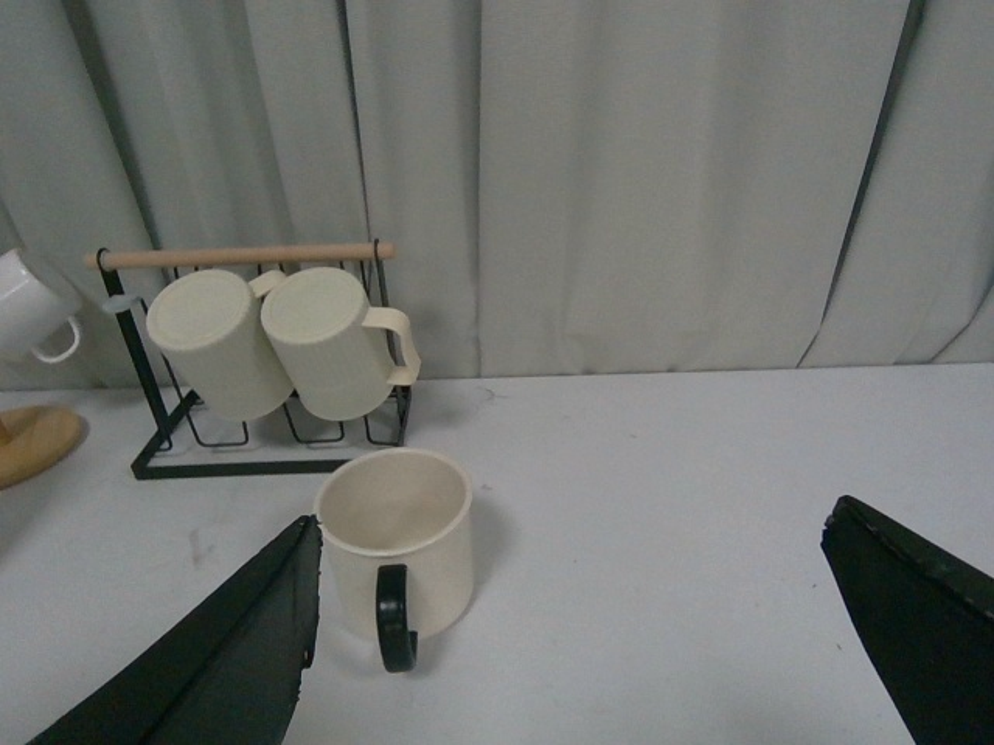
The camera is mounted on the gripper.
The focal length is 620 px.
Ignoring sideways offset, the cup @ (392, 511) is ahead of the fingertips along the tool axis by 25.2 centimetres.
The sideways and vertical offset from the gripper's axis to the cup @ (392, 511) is 8.2 centimetres left and 22.6 centimetres down.
